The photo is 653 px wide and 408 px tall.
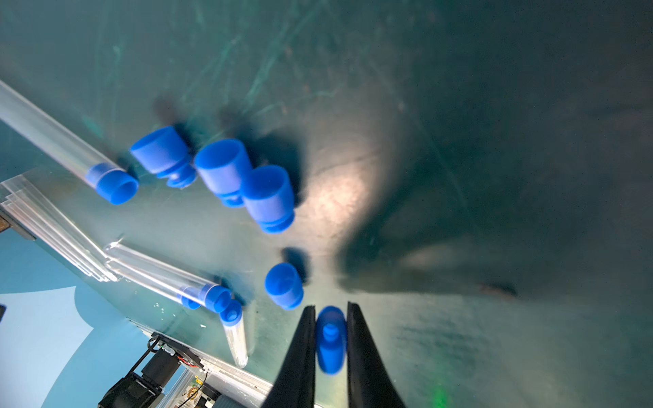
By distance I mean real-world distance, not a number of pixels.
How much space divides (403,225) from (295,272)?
56 millimetres

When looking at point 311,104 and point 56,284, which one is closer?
point 311,104

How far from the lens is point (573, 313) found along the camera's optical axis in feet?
0.21

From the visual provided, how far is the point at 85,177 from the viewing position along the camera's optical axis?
0.12 m

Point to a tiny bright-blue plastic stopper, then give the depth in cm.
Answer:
(330, 349), 7.6 cm

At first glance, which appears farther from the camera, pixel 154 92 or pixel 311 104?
pixel 154 92

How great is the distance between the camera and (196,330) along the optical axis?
325 mm

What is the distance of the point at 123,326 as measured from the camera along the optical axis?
2.340ft

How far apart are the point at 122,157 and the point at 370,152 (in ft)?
0.45

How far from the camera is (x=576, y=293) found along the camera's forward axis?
60mm

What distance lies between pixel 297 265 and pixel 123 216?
0.16 m

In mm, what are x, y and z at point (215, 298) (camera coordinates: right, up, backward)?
(-78, -71, -161)

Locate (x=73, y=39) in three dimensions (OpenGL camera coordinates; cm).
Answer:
(-9.7, 5.3, -8.7)

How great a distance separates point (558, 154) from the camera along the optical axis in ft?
0.15

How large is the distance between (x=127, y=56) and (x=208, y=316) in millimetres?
246

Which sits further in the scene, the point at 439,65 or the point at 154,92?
the point at 154,92

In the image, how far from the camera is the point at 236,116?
0.07 metres

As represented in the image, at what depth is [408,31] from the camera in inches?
1.75
